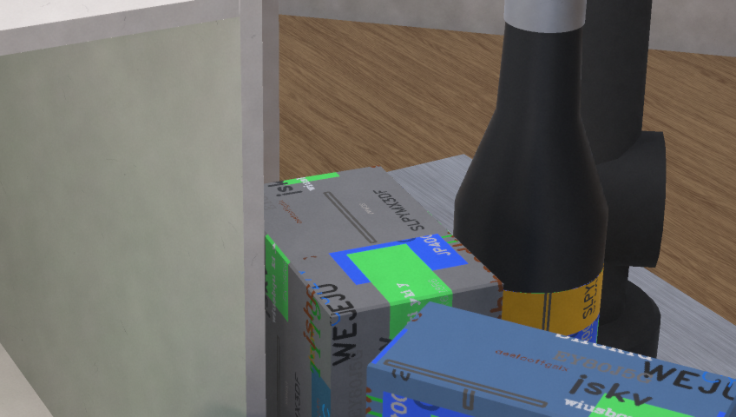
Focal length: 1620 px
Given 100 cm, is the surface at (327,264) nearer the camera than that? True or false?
True
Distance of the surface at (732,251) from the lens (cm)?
290
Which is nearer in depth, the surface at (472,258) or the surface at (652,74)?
surface at (472,258)
